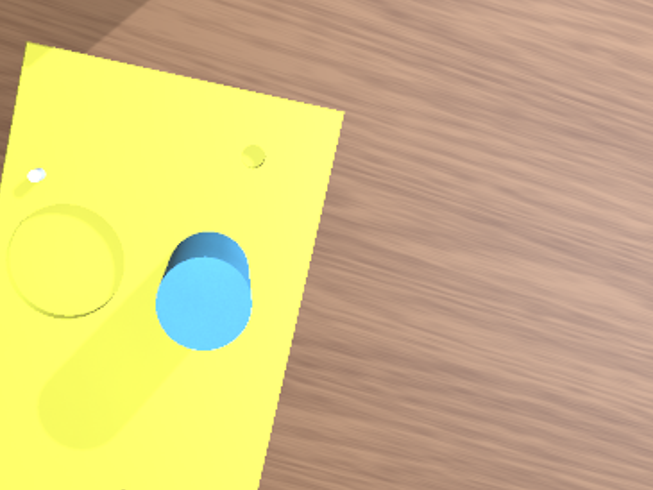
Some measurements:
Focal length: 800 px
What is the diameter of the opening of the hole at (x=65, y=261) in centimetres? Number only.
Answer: 4.2
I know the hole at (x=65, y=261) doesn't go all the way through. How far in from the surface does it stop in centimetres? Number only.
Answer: 0.5
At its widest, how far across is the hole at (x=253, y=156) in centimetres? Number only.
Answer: 0.9
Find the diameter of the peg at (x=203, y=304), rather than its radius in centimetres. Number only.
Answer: 3.0
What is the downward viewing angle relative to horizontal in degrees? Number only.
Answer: 77
